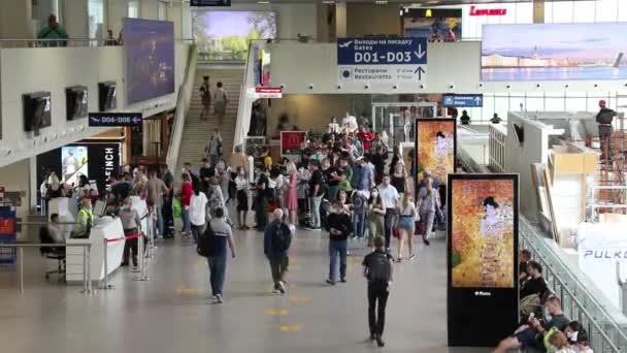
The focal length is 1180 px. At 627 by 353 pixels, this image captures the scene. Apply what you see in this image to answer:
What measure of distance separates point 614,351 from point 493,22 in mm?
45263

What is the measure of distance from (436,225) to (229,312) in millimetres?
7785

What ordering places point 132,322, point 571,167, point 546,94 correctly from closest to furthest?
point 132,322
point 571,167
point 546,94

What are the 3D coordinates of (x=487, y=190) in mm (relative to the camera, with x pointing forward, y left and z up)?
(13742, -2027, -162)

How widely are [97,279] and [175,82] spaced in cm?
1874

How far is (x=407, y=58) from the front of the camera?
121 feet

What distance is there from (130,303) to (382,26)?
115 feet

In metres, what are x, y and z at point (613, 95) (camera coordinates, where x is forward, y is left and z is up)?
(45.78, -11.64, 3.15)

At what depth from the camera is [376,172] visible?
27391mm

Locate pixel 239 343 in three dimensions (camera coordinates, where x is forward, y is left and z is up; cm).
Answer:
(1405, 88, -199)

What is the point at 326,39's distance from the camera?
4747 cm

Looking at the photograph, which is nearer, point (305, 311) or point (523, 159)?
point (305, 311)

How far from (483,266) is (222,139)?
20.9 m

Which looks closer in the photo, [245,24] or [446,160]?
[446,160]

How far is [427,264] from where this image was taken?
1941cm

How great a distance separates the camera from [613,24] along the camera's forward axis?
40.3 m

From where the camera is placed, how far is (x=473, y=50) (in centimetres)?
4000

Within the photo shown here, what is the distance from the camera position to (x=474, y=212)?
1380 cm

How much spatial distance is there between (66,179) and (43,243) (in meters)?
13.8

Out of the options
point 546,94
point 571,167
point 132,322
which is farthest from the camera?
point 546,94

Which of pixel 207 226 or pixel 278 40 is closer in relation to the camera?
pixel 207 226

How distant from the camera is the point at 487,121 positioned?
48469 mm

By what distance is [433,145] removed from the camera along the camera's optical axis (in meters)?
23.5
